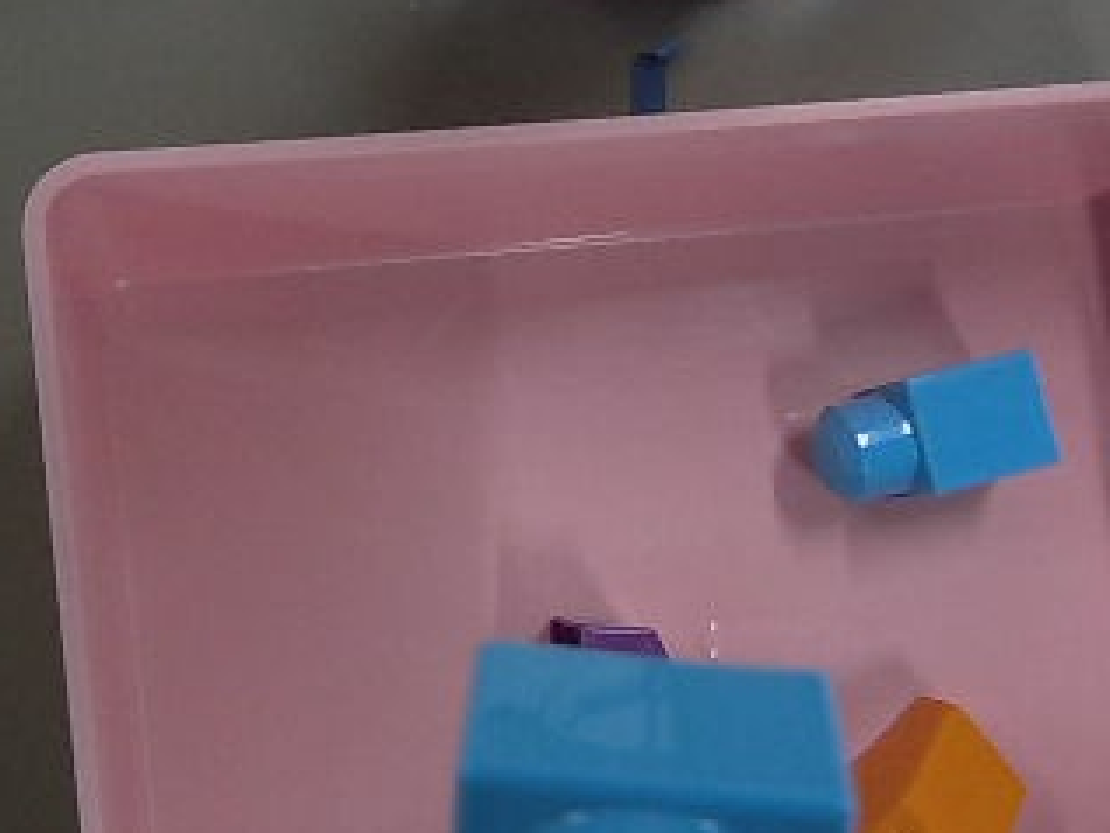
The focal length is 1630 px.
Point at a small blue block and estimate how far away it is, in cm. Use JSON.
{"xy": [957, 428], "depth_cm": 42.5}
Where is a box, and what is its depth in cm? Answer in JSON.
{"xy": [397, 400], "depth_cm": 42.7}
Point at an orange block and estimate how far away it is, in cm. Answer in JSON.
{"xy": [940, 796], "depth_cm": 41.4}
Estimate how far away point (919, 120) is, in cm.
36.5
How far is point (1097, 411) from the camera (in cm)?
47.0
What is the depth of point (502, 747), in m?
0.15
